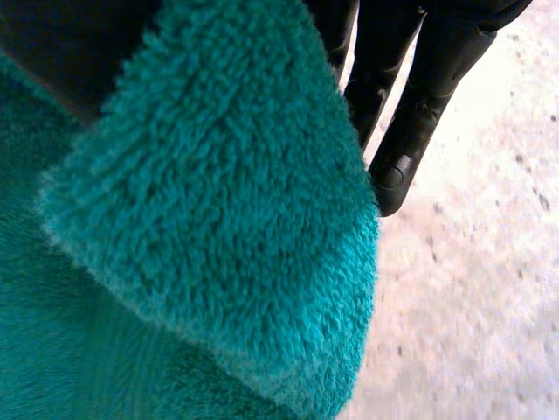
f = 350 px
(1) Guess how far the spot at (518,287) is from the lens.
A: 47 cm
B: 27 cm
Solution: A
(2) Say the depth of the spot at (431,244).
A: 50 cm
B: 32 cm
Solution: A
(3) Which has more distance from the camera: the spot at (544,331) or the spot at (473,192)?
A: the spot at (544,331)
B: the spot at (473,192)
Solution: B
